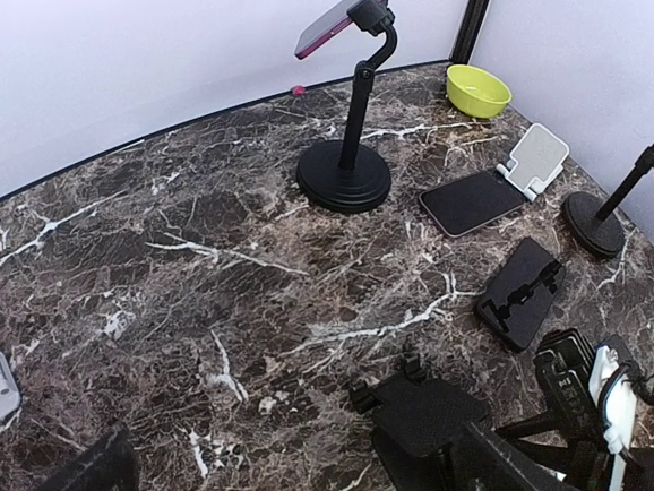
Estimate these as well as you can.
To tow the black phone at column 462, row 206 closer to the centre of the photo, which side of it should the rope be tied to, right or left?
Answer:
Left
Sweeping sideways from the photo's centre, which direction gets you to the black phone at column 462, row 206 before you hit the edge, left or right?
Answer:
Right
Which of the black phone at column 462, row 206 or the magenta-edged phone at column 313, row 37 leaves more empty space between itself and the top of the image?
Answer:
The black phone
